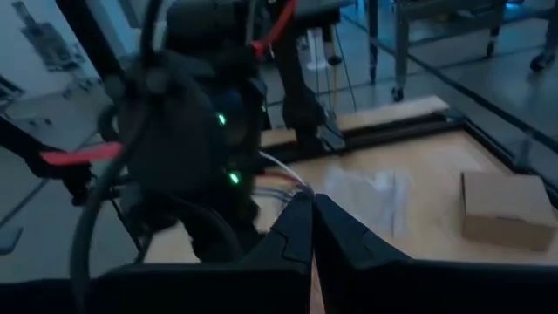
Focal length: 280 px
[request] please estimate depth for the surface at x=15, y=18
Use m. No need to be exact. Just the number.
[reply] 3.62
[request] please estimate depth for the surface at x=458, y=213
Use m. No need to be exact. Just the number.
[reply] 0.48
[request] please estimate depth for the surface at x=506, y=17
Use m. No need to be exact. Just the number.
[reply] 2.33
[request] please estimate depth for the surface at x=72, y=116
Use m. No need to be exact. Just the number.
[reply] 3.61
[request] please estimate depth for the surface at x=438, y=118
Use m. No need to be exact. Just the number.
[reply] 0.70
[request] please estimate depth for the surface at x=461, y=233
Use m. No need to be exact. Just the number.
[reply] 0.44
